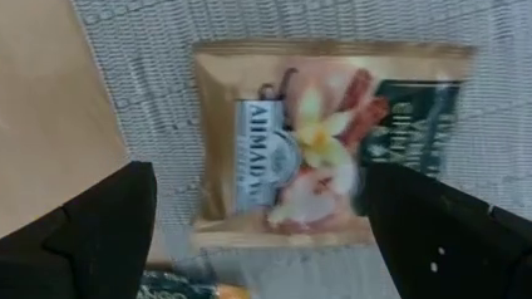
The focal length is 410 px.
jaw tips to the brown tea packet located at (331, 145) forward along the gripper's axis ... 0.008 metres
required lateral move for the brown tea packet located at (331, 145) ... right
